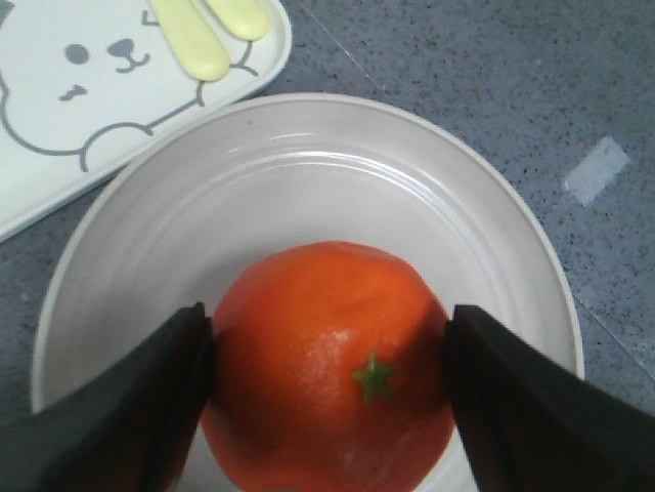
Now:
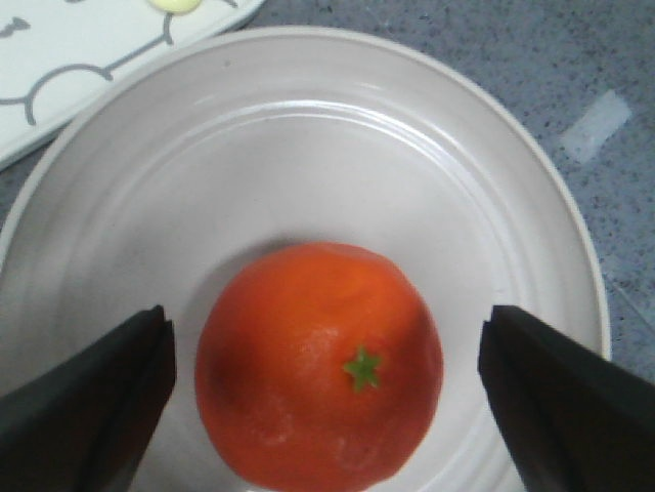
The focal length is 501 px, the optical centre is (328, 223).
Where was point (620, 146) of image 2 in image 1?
[592, 190]
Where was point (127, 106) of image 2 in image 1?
[167, 156]
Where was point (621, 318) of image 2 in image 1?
[598, 342]
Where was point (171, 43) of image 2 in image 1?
[203, 105]
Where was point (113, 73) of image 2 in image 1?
[153, 129]
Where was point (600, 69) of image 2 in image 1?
[571, 123]
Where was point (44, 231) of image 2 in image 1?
[97, 258]
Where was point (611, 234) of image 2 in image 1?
[586, 267]
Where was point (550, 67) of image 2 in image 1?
[526, 122]
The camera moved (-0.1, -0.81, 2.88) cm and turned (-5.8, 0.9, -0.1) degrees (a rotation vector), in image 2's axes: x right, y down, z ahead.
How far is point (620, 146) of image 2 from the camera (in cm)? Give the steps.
Match in image 1: (592, 190)
Lens distortion: small
Without the rotation = (592, 190) rotated by (5.8, -0.9, 0.1) degrees = (585, 139)
Disparity in x = 585 - 620 = -35 px
Pixels from centre = 585 - 328 = 257 px
Depth = (focal length * move right - pixels from centre * move ahead) / disparity = (501 * (-0.1) - 257 * 2.88) / (-35) = (-50.1 - 740.16) / (-35) = -790.26 / (-35) = 22.6 cm
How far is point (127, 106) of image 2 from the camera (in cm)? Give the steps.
Match in image 1: (167, 156)
Lens distortion: small
Without the rotation = (167, 156) rotated by (5.8, -0.9, 0.1) degrees = (155, 103)
Disparity in x = 155 - 127 = 28 px
Pixels from centre = 155 - 328 = -173 px
Depth = (focal length * move right - pixels from centre * move ahead) / disparity = (501 * (-0.1) - (-173) * 2.88) / 28 = (-50.1 - (-498.24)) / 28 = 448.14 / 28 = 16.0 cm
